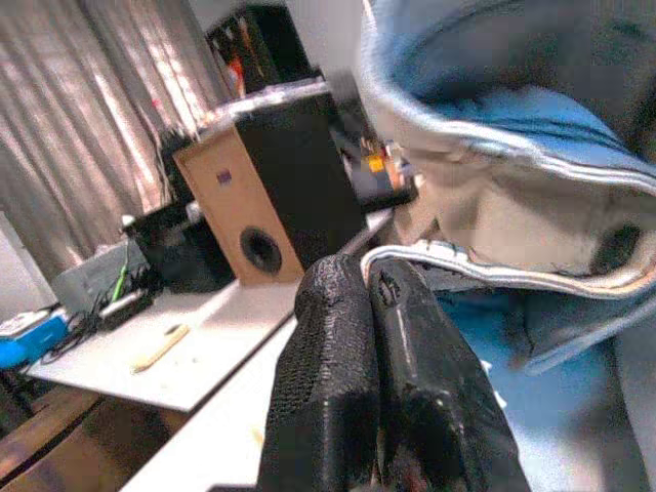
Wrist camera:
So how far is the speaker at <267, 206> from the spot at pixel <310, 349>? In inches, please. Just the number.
30.9
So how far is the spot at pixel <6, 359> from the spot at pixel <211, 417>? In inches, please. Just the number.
32.4
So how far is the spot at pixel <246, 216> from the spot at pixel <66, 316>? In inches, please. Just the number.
28.5
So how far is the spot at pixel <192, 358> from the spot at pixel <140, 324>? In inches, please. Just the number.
13.7
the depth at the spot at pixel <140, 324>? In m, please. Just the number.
1.017
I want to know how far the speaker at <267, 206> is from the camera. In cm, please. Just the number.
83.2
